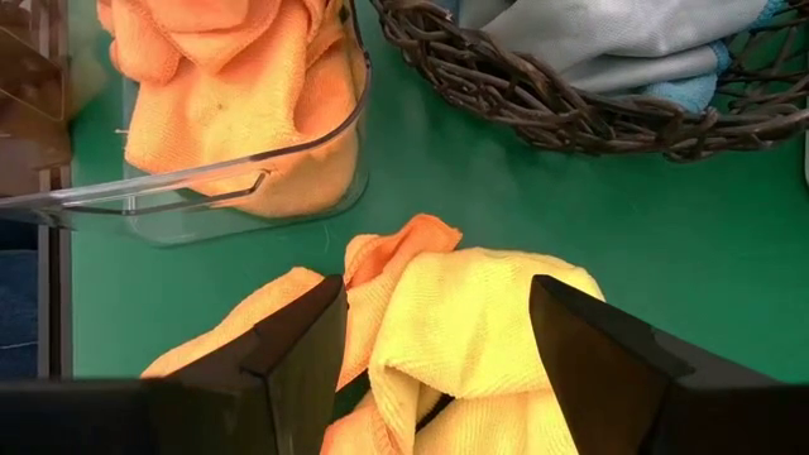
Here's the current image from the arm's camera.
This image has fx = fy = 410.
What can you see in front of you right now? I see yellow and orange cloths between my gripper fingers on a green surface, with a clear bin of orange cloth and a dark woven basket holding grey and blue fabric behind them.
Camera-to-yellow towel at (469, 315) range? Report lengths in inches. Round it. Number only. 7
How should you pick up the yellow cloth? Pinch a raised fold gently and lift slowly, checking that no other cloth comes up with it.
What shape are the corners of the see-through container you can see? Rounded
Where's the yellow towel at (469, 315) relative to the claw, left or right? right
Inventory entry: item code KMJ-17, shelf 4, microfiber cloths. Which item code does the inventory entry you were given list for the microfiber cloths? The item code listed is KMJ-17.
